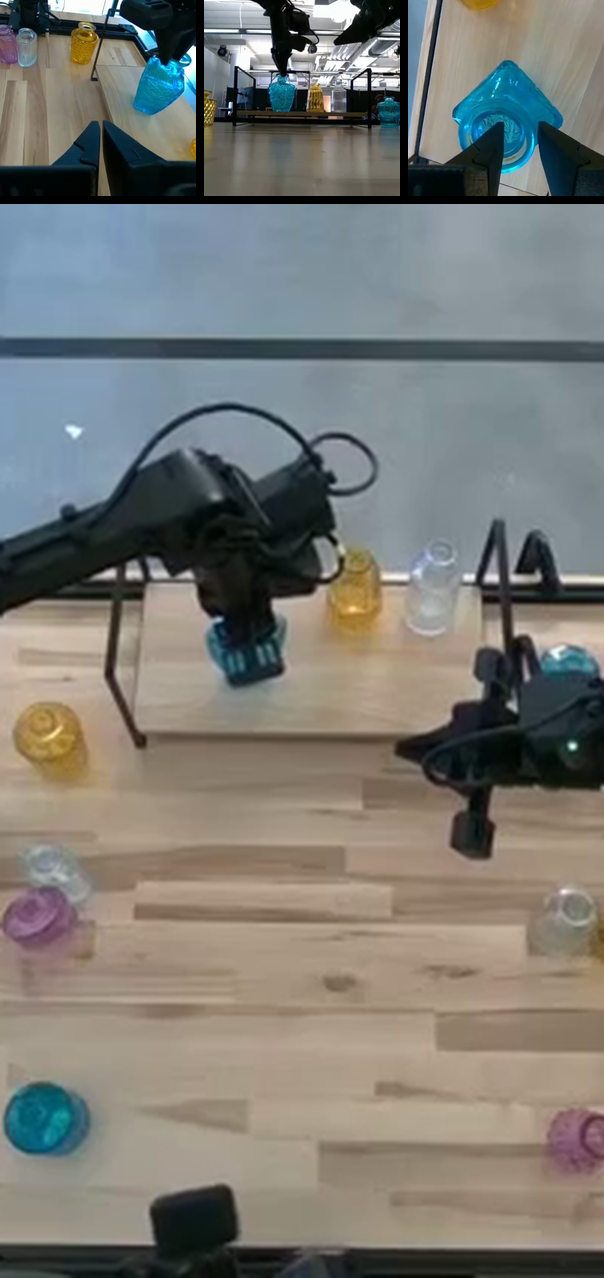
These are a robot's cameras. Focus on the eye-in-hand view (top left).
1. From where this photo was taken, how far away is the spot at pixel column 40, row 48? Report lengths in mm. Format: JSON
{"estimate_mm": 510}
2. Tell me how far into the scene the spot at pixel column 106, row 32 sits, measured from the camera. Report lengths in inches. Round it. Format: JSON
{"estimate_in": 24}
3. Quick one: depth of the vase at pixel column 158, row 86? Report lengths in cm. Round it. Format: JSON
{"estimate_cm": 30}
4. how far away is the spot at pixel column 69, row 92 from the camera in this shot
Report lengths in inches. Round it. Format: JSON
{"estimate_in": 17}
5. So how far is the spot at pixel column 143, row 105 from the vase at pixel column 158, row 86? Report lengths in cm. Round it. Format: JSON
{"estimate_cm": 6}
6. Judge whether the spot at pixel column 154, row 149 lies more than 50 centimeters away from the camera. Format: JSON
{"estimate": false}
